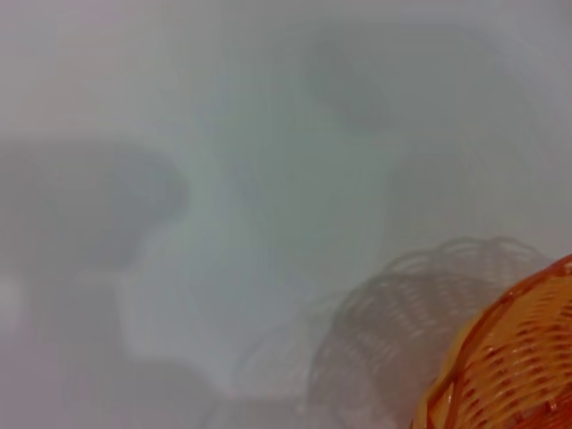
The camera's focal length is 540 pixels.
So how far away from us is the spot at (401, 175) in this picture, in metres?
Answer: It's roughly 0.269 m from the lens.
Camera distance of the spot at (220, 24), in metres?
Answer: It's 0.251 m away.
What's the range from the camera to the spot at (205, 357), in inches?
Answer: About 8.7 in.
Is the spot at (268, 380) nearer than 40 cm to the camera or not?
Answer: yes
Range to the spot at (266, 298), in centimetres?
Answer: Estimated at 23.4 cm.
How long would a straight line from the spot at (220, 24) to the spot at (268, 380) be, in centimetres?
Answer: Around 16.0 cm, point to point.
